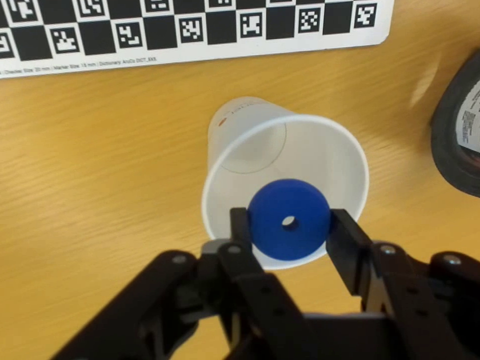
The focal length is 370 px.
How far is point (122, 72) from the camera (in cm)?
25.3
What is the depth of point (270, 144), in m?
0.289
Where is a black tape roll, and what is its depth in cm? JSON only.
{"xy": [446, 125], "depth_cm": 27.8}
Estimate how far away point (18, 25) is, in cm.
22.4
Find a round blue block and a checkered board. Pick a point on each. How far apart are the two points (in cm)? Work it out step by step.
Round blue block: pixel (289, 197), depth: about 16.2 cm
Checkered board: pixel (201, 52), depth: about 24.8 cm
Gap across the image: about 10.4 cm
Depth gap = 24.8 - 16.2 = 8.6 cm
Straight-line distance = sqrt(gap across the image^2 + depth gap^2) = sqrt(10.4^2 + 8.6^2) = 13.5 cm
